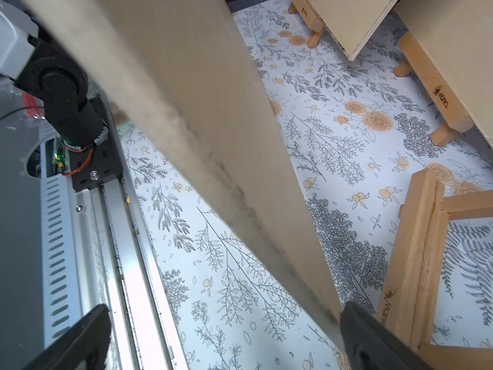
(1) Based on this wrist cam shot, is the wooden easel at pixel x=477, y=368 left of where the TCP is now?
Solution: No
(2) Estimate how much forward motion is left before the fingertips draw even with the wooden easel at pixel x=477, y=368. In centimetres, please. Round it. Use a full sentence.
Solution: Only counting the approach direction, the wooden easel at pixel x=477, y=368 is forward of the fingertip plane by 2 cm.
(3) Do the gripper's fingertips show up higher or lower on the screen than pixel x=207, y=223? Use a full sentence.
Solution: The gripper's fingertips are lower in the camera image.
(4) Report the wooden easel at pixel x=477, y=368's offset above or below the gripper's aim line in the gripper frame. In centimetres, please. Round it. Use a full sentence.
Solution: In the end effector's frame, the vertical correction needed to align with the wooden easel at pixel x=477, y=368 is 7 cm down.
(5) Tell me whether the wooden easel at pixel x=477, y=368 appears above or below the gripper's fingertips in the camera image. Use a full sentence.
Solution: In the camera image, the wooden easel at pixel x=477, y=368 is below the gripper's fingertips.
